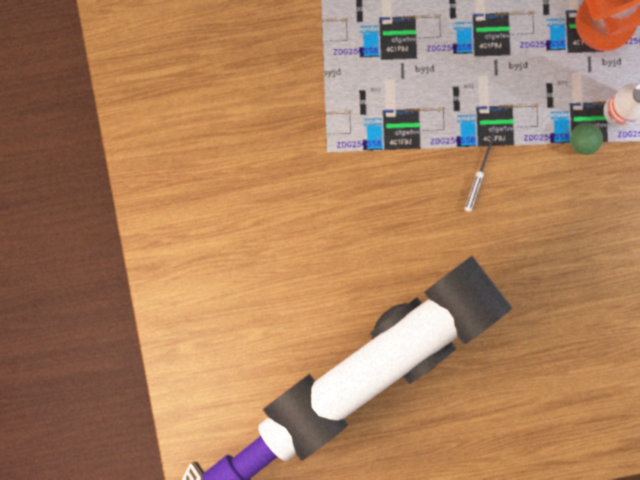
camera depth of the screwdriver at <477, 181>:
314 centimeters
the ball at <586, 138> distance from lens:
310 centimeters
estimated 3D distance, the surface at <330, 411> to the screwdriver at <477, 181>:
52 centimeters
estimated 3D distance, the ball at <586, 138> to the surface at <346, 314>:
52 centimeters
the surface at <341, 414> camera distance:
292 centimeters
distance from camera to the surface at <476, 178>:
314 centimeters
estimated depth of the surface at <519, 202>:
315 centimeters
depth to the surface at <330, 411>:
291 centimeters
